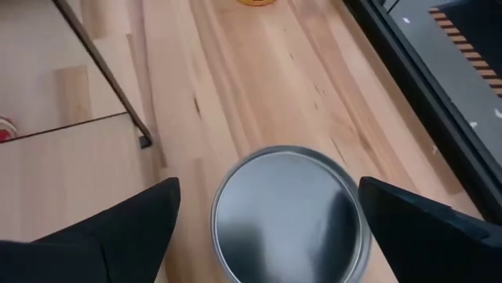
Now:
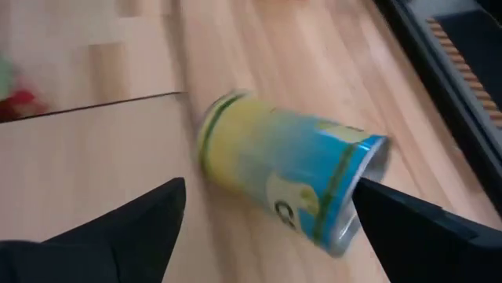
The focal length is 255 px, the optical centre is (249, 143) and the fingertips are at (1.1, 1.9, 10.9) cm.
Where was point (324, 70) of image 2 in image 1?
[290, 76]
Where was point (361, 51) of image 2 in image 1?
[331, 51]
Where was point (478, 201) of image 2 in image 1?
[456, 201]
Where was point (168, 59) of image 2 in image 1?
[133, 78]
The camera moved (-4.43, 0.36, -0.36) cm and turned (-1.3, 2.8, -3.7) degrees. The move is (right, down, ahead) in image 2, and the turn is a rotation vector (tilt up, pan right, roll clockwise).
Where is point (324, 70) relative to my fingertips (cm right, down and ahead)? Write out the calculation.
In image 1: (290, 76)
Lens distortion: small
Corrected for the turn = (290, 76) rotated by (1.3, -2.8, 3.7) degrees = (282, 73)
Shift in x = 282 - 324 = -42 px
Pixels from centre = 282 - 249 = 33 px
Depth = (focal length · move right - pixels from centre · move ahead) / shift = (255 · (-4.43) - 33 · (-0.36)) / (-42) = (-1129.65 - (-11.88)) / (-42) = -1117.77 / (-42) = 26.6 cm
Right of the camera = (x - centre x) · depth / focal length = (324 - 249) · 26.6 / 255 = 7.8 cm
Down from the camera = (y - centre y) · depth / focal length = (70 - 143) · 26.6 / 255 = -7.6 cm
From the fingertips = (right, down, depth) - fingertips = (7.8, -7.6, 26.6) - (1.1, 1.9, 10.9) = (6.7, -9.5, 15.7) cm
Between the fingers? no
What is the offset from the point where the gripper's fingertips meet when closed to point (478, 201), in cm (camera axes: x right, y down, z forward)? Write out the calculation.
In image 1: (456, 201)
Lens distortion: small
Corrected for the turn = (456, 201) rotated by (1.3, -2.8, 3.7) degrees = (431, 205)
Shift in x = 431 - 478 = -47 px
Pixels from centre = 431 - 249 = 182 px
Depth = (focal length · move right - pixels from centre · move ahead) / shift = (255 · (-4.43) - 182 · (-0.36)) / (-47) = (-1129.65 - (-65.52)) / (-47) = -1064.13 / (-47) = 22.6 cm
Right of the camera ≈ 20.5 cm
Down from the camera ≈ 5.2 cm
From the fingertips = (right, down, depth) - fingertips = (20.5, 5.2, 22.6) - (1.1, 1.9, 10.9) = (19.4, 3.3, 11.7) cm
Between the fingers? no
